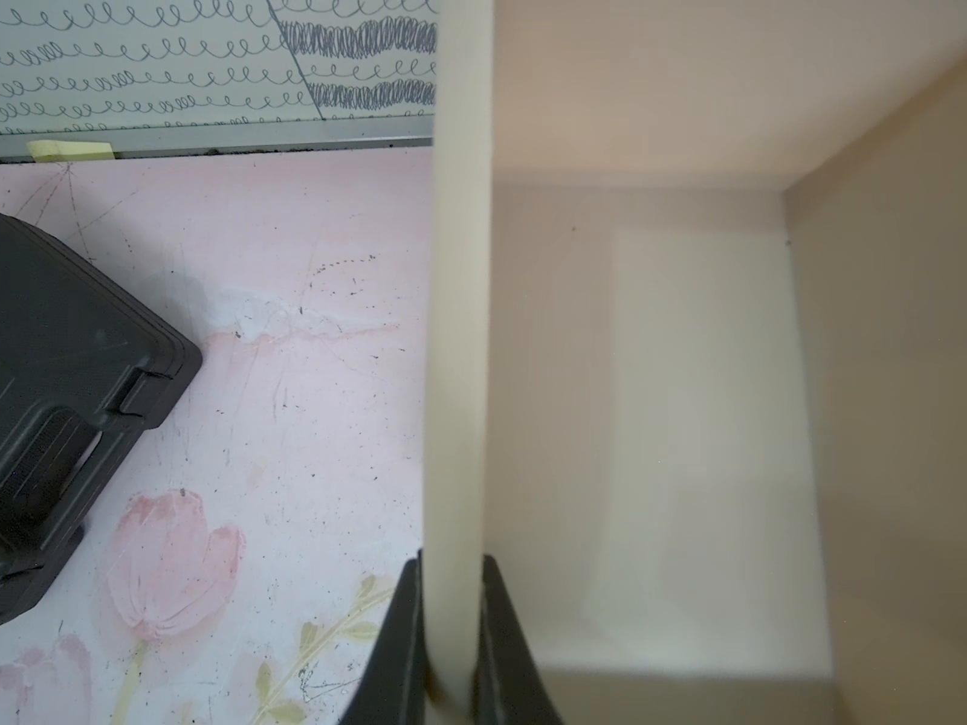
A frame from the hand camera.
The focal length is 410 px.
With respect to the gripper tips, the lateral displacement of the black case near (29, 368) is 290 mm left.
To be level with the black case near (29, 368), the gripper must still advance 185 mm.
